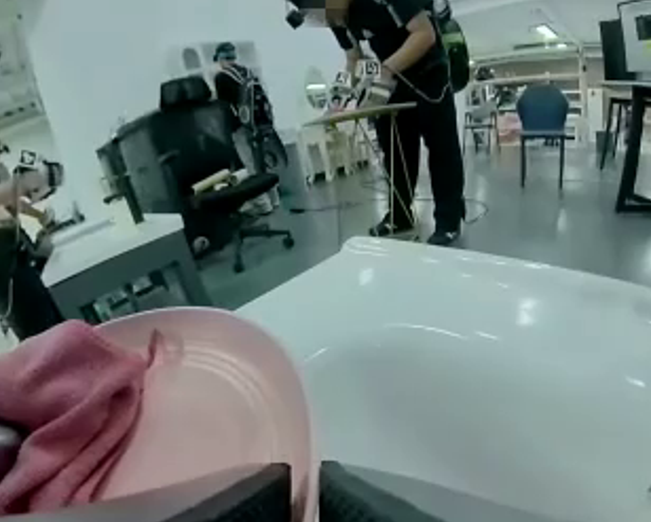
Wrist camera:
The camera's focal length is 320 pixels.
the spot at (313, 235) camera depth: 212 centimeters
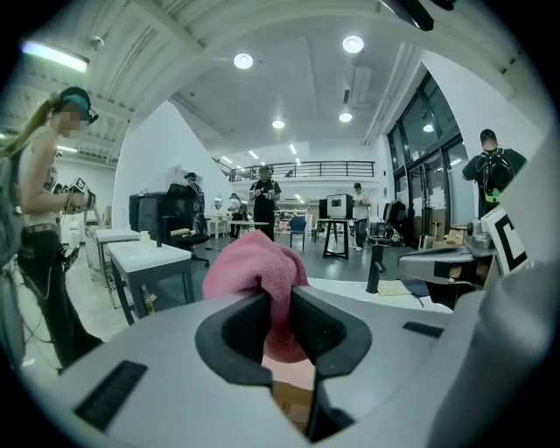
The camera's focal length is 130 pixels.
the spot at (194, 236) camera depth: 162 centimeters
